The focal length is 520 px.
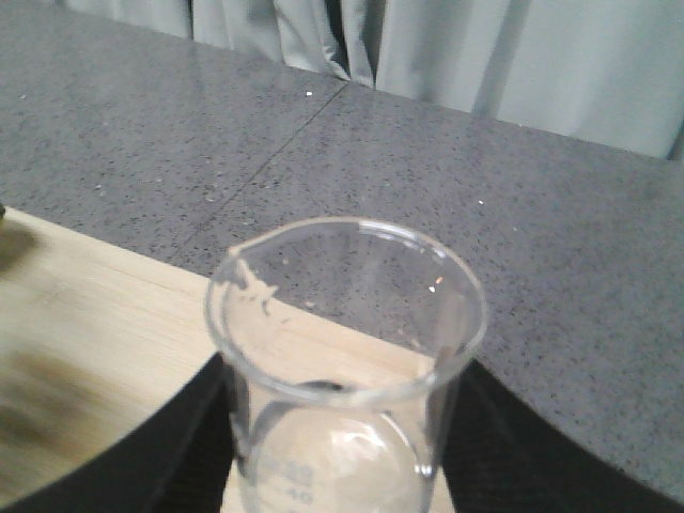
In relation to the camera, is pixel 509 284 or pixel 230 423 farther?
pixel 509 284

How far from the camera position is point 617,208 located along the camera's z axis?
0.428 metres

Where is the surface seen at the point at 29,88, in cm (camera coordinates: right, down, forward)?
(-29.9, -14.8, 49.7)

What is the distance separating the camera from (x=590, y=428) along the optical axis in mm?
275

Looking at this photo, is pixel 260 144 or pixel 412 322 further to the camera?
pixel 260 144

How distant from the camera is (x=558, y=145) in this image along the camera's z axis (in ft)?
1.633

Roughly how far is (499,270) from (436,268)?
0.258m

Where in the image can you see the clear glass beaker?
(343, 354)

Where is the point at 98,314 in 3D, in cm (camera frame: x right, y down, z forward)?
(-13.3, 3.7, 28.3)

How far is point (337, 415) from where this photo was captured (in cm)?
10.2

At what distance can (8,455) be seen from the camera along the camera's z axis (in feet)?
0.735

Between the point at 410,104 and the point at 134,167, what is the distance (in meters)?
0.278

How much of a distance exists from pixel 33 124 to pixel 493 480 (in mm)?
488

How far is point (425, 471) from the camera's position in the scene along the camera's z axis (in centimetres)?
11.7

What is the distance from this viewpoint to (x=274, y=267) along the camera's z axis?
11.6 cm

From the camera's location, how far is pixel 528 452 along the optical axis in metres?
0.075

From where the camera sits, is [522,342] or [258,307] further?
[522,342]

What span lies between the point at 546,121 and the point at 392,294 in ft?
1.521
